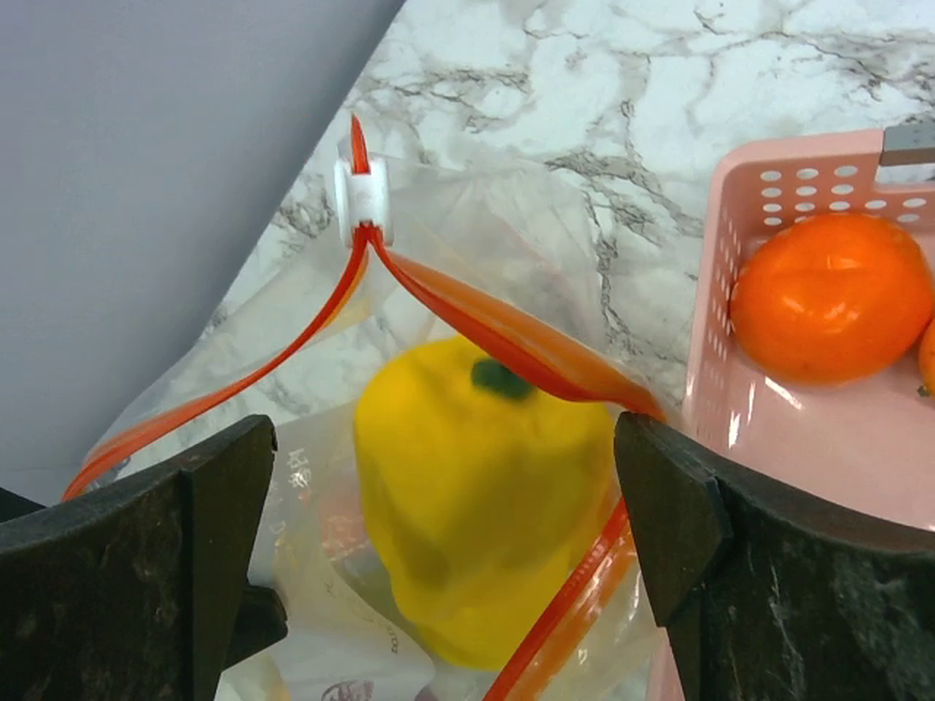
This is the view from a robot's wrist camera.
(1) How much more must the gripper move forward for its fingers to be level with the orange food seen at (833, 300)? Roughly is fine. Write numbers in words.
Solution: Ninety-four millimetres
(2) How big is the sideways gap from the hand to the pink basket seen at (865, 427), and which way? Roughly is fine. Write numbers in words.
Solution: Right: two hundred seven millimetres
(3) Determine the axial distance between the fingertips and the pink basket. Roughly is fine. Write numbers in words.
Solution: Sixty-nine millimetres
(4) From the wrist camera view, is the orange food seen at (833, 300) on the gripper's left side? (yes/no)
Solution: No
